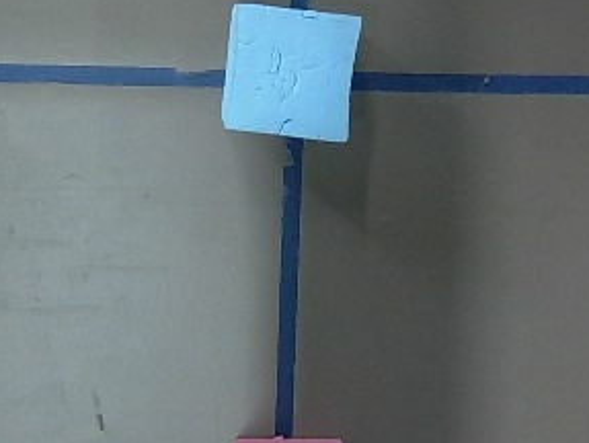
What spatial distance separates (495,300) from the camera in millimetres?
550

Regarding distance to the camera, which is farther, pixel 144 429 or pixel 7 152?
pixel 144 429

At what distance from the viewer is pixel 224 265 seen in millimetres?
532

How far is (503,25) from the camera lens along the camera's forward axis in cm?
50.4

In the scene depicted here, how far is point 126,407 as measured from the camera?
55.2 cm

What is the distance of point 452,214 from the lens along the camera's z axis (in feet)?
1.749

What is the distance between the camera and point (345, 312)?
1.788ft

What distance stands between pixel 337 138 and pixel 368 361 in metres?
0.153

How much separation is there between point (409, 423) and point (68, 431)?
195mm

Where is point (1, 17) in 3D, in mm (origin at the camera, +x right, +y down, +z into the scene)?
(-152, -106, 484)

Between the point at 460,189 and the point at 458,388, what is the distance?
118 millimetres

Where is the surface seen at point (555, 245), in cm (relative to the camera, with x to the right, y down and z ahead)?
(14.3, 1.2, 54.2)

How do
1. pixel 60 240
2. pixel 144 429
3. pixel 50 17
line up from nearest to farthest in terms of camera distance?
pixel 50 17 → pixel 60 240 → pixel 144 429

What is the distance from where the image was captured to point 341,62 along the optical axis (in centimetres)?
44.9

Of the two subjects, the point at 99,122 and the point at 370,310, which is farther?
the point at 370,310

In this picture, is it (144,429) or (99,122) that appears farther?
(144,429)

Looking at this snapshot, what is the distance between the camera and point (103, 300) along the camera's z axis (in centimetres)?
53.3

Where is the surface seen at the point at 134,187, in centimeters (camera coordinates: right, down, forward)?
(-8.7, -1.8, 51.5)

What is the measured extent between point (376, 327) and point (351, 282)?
3.0 centimetres

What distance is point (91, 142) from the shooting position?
507 mm

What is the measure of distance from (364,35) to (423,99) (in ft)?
0.154

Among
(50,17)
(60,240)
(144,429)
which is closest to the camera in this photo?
(50,17)

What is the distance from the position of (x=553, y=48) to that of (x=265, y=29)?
0.532 ft
